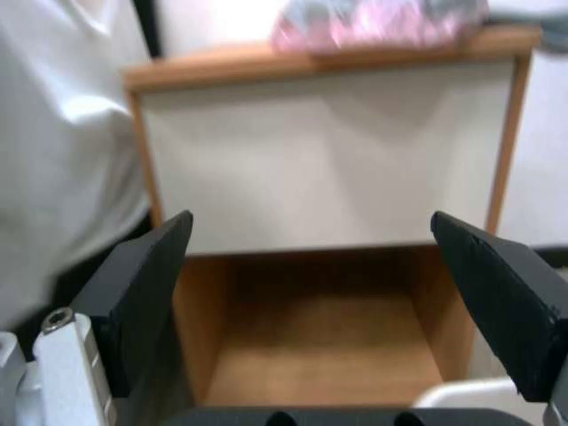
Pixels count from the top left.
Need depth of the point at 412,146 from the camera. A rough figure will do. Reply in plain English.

Depth: 285mm.

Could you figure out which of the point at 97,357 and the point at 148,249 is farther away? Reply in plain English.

The farther one is the point at 148,249.

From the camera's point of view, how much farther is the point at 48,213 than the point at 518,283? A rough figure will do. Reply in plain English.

By about 204mm.

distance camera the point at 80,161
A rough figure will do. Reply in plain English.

310mm.

